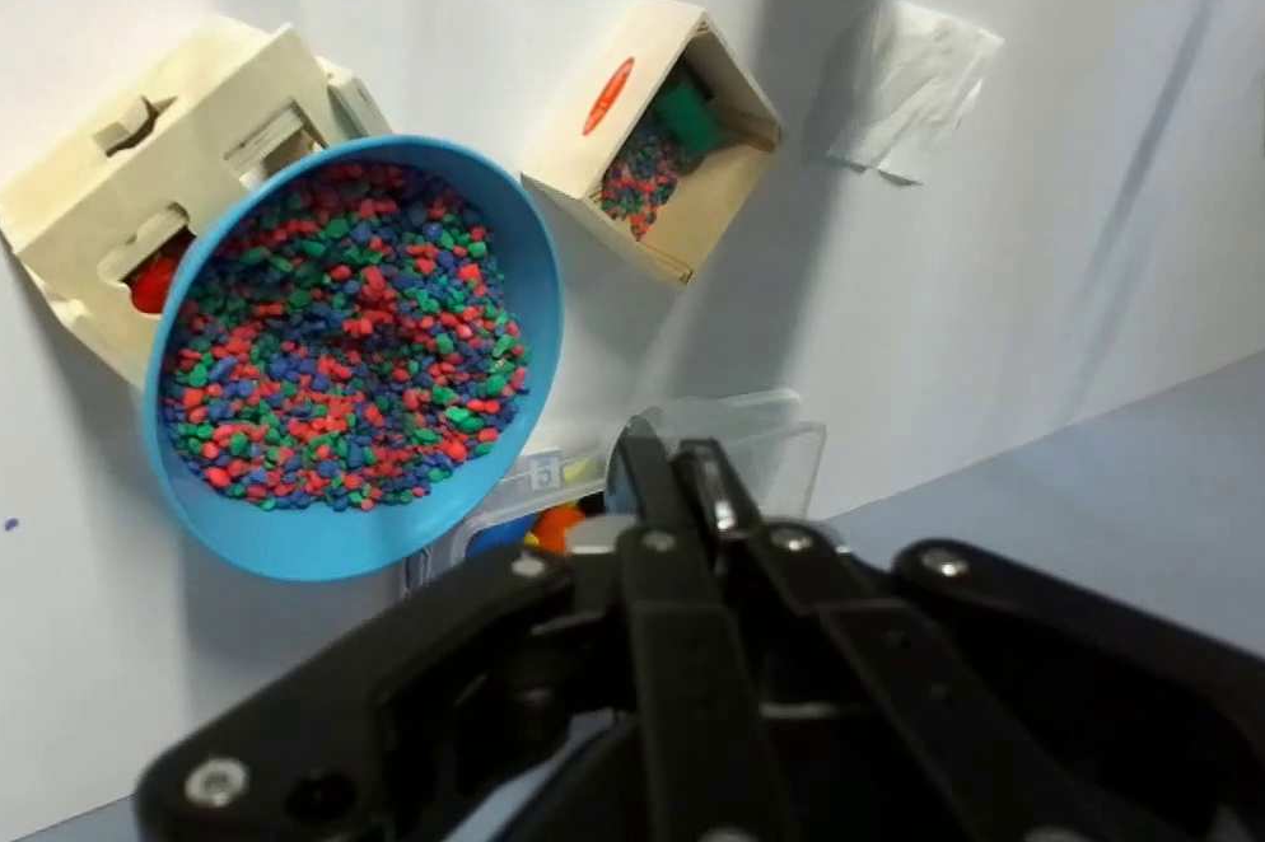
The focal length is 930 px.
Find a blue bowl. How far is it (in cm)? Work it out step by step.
Location: (303, 545)
Endpoints: (168, 501), (540, 216)
Span in pixels = √((540 − 168)² + (501 − 216)²) = 469 px
True span ≈ 17.2 cm
Distance from the camera = focal length × true span ÷ span in pixels = 930 × 17.2 ÷ 469 = 34.1 cm
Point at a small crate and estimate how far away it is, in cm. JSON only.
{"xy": [664, 38], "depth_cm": 54.9}
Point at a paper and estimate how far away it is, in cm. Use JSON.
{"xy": [919, 68], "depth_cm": 77.3}
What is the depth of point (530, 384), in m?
0.41
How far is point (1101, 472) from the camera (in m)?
1.28
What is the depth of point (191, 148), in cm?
33.6
